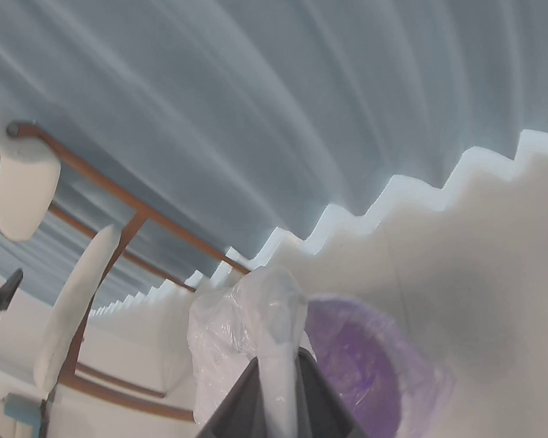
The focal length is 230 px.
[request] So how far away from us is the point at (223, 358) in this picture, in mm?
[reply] 89 mm
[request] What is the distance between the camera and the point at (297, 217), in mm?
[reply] 592 mm
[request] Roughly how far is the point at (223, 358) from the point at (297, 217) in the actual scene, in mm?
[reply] 515 mm
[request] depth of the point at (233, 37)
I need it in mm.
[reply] 290 mm
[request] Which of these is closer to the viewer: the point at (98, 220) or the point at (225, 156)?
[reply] the point at (225, 156)
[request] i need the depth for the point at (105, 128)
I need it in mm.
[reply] 430 mm
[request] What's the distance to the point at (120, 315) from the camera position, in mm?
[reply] 1225 mm
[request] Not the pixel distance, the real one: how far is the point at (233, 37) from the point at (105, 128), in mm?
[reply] 356 mm
